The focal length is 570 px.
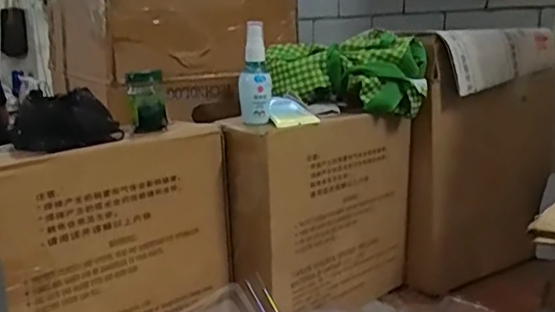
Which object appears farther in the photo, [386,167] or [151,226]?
[386,167]

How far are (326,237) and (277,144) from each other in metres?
0.155

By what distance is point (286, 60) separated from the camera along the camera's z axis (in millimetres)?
809

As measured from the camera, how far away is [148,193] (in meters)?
0.628

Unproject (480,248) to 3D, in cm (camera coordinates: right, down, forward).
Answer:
(32.6, 14.8, 92.1)

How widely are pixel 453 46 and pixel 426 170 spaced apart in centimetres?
17.8

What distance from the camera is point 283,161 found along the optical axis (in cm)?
67.0

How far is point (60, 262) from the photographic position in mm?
569

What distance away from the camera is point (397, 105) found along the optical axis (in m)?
0.762

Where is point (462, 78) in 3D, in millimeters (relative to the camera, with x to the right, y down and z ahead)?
(256, -107, 793)

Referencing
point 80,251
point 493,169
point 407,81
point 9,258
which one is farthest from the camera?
point 493,169

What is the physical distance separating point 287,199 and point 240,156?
0.076m

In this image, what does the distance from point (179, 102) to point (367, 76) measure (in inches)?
11.59

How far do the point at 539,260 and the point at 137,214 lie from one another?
2.396 feet

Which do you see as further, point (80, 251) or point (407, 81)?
point (407, 81)

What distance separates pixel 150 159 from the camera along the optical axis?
0.624 meters

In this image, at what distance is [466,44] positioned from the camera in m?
0.816

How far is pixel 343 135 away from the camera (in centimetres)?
73.1

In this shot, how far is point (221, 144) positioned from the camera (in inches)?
27.02

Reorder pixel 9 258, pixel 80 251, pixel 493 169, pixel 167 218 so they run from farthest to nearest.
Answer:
pixel 493 169
pixel 167 218
pixel 80 251
pixel 9 258

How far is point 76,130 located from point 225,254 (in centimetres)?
23.9

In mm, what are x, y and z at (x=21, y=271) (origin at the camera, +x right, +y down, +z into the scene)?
(-240, 108, 538)
